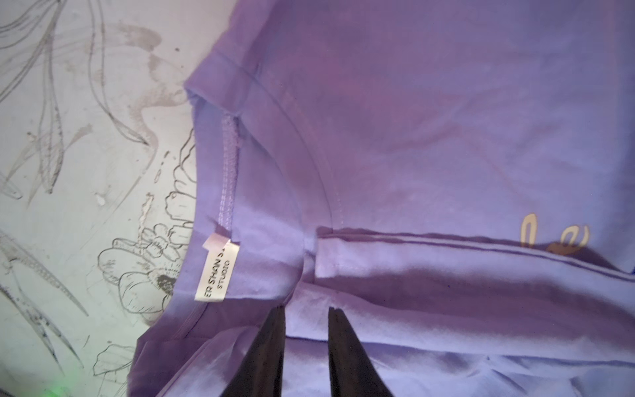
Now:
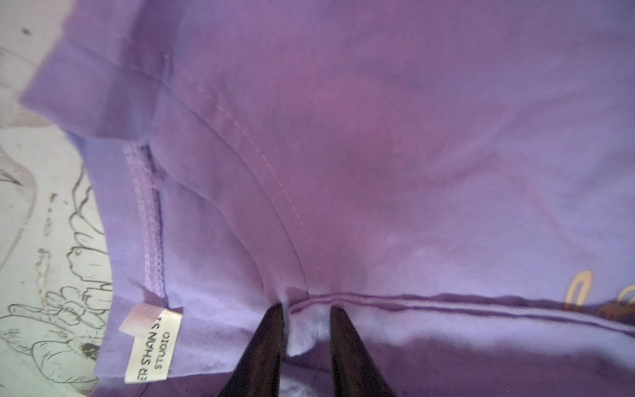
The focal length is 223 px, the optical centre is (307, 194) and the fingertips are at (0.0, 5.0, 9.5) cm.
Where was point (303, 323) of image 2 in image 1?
[327, 249]
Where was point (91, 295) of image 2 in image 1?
[174, 231]
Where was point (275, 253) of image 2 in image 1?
[312, 198]
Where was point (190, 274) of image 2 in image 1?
[250, 212]
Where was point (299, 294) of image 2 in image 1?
[326, 230]
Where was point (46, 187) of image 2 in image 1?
[164, 146]
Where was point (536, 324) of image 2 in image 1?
[500, 256]
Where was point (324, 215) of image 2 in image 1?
[346, 169]
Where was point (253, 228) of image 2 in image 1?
[299, 176]
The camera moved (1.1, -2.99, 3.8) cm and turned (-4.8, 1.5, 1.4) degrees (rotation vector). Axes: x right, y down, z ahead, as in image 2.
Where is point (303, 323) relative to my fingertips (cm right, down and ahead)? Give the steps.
In image 1: (327, 249)
Lens distortion: small
Without the rotation = (327, 249) rotated by (4.8, -1.5, -1.4) degrees = (322, 229)
Parallax in y = 229 − 323 = -94 px
Pixels from centre = 229 − 194 = 35 px
Depth = (focal length × move down − pixels from centre × move ahead) ÷ parallax = (223 × (-2.99) − 35 × 3.8) ÷ (-94) = (-666.77 − 133) ÷ (-94) = -799.77 ÷ (-94) = 8.5 cm
Right of the camera ≈ -0.1 cm
Down from the camera ≈ 4.6 cm
From the fingertips = (right, down, depth) − fingertips = (-0.1, 4.6, 8.5) − (0.0, 5.0, 9.5) = (-0.1, -0.4, -1.0) cm
Between the fingers? yes
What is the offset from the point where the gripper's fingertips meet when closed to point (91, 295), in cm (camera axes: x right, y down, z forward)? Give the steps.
In image 1: (174, 231)
Lens distortion: small
Without the rotation = (174, 231) rotated by (4.8, -1.5, -1.4) degrees = (168, 216)
Parallax in y = 216 − 295 = -79 px
Pixels from centre = 216 − 194 = 22 px
Depth = (focal length × move down − pixels from centre × move ahead) ÷ parallax = (223 × (-2.99) − 22 × 3.8) ÷ (-79) = (-666.77 − 83.6) ÷ (-79) = -750.37 ÷ (-79) = 9.5 cm
Right of the camera ≈ -9.2 cm
Down from the camera ≈ 4.1 cm
From the fingertips = (right, down, depth) − fingertips = (-9.2, 4.1, 9.5) − (0.0, 5.0, 9.5) = (-9.2, -0.9, 0.0) cm
Between the fingers? no
